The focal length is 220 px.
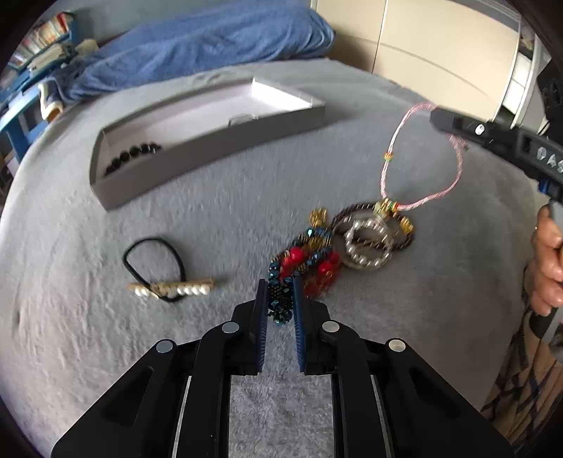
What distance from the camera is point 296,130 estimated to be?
251mm

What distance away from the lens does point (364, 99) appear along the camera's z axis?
1.330ft

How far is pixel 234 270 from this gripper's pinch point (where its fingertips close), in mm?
34

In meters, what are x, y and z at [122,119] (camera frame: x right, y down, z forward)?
(-0.250, -0.179, 0.238)

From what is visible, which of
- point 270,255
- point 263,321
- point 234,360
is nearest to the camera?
point 234,360

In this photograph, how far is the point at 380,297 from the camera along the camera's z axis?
13.0cm

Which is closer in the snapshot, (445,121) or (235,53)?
(445,121)

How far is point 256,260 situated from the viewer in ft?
0.478

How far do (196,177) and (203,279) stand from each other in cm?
11.0

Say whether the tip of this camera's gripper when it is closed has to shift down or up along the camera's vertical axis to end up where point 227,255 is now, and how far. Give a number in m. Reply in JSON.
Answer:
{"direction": "up", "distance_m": 0.019}

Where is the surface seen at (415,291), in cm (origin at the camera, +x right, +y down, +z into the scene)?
(9.6, 4.2, 13.2)

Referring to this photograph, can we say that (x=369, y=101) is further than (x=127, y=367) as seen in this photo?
Yes

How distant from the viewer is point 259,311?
0.088 metres

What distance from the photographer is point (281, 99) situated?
1.020 feet

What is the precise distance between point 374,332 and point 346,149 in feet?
0.692

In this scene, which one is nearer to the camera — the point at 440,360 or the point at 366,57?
the point at 440,360

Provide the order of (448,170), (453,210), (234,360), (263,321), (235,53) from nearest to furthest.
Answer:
(234,360) < (263,321) < (453,210) < (448,170) < (235,53)

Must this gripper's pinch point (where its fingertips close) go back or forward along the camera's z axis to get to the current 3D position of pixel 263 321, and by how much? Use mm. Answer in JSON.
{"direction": "back", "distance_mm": 44}

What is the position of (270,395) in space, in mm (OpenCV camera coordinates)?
(-6, 87, 92)

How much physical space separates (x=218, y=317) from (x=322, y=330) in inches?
2.81

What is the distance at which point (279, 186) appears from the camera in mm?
192

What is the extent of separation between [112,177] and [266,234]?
148 mm

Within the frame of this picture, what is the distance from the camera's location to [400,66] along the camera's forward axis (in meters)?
0.915

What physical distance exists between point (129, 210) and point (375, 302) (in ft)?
0.719

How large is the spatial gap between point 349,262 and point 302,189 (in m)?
0.080

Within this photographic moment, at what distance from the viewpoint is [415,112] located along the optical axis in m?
0.399

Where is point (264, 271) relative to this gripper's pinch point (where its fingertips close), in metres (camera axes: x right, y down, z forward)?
(-0.011, -0.010, 0.010)
